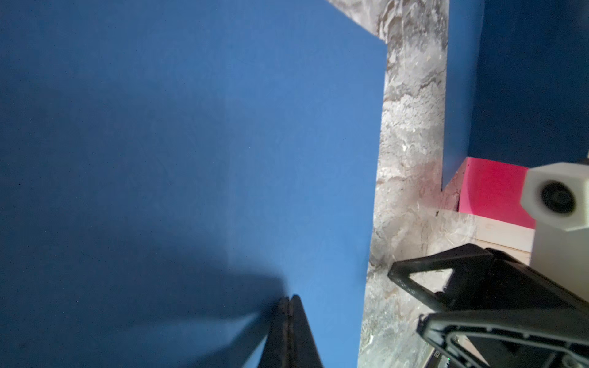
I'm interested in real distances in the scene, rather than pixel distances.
[INFO] distance from the spot at pixel column 405, row 62 to the spot at pixel column 388, row 331: 21.4 centimeters
[INFO] nearer to lens (the spot at pixel column 426, row 336 / the spot at pixel column 225, row 150): The spot at pixel column 225, row 150
[INFO] closer to camera (the spot at pixel column 385, row 255 vs the spot at pixel column 228, row 64): The spot at pixel column 228, row 64
[INFO] the spot at pixel column 385, row 255 ↔ the spot at pixel column 228, row 64 distance: 16.3 centimeters
[INFO] the spot at pixel column 225, row 150 distance from the spot at pixel column 498, row 235: 69.3 centimeters
[INFO] far object the spot at pixel column 388, row 331 vs the spot at pixel column 405, row 62: The spot at pixel column 388, row 331
[INFO] viewer distance to the spot at pixel column 498, row 235: 49.9 centimeters
